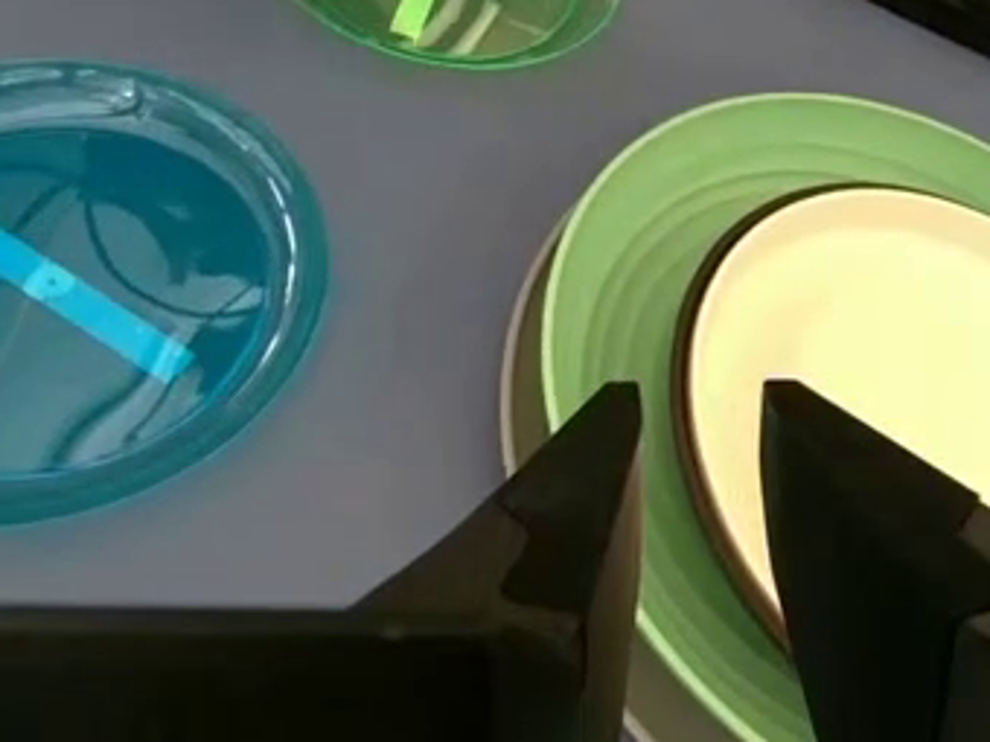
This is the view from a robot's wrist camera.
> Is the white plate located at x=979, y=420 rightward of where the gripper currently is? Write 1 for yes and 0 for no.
1
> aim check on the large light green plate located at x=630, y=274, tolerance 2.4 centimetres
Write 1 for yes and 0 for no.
0
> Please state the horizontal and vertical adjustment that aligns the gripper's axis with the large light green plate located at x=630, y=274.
left by 4 millimetres / down by 53 millimetres
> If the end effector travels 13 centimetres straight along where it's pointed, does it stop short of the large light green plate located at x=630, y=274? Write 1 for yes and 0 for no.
1
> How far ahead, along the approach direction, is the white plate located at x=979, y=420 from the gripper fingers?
180 millimetres
